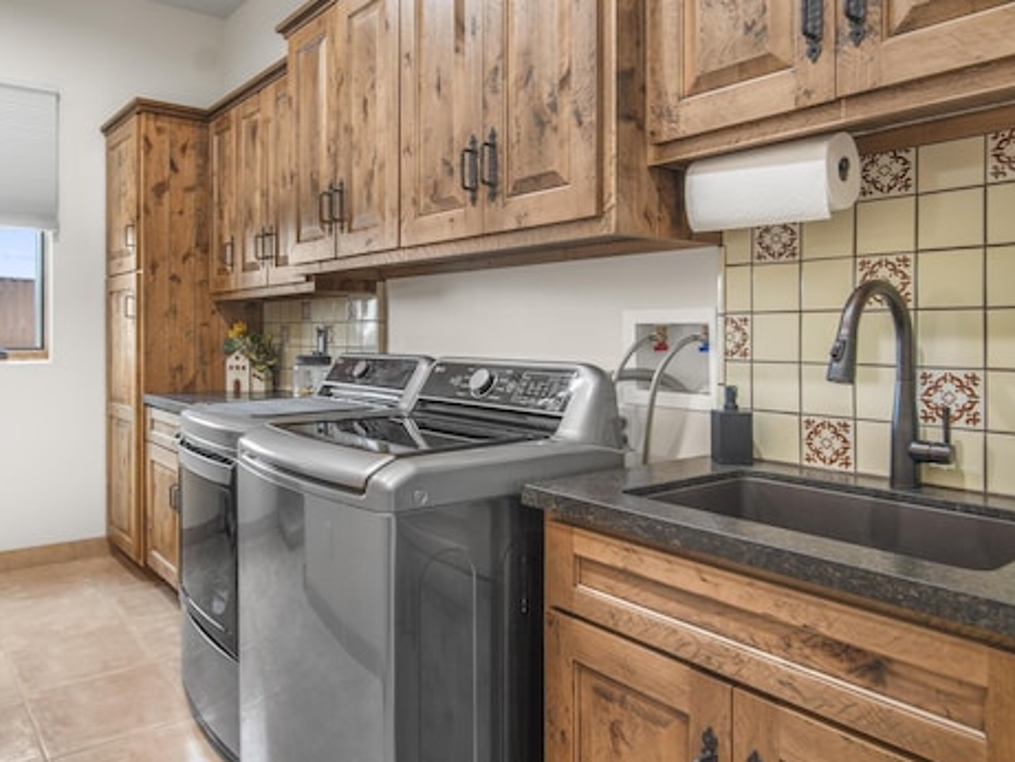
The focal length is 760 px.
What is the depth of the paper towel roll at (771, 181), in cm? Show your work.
Endpoints: (684, 203), (861, 169)
True size ≈ 32.5 cm
Apparent size = √((861 - 684)² + (203 - 169)²) = 180 px
Distance from the camera = focal length × true size / apparent size = 760 × 32.5 / 180 = 137.2 cm
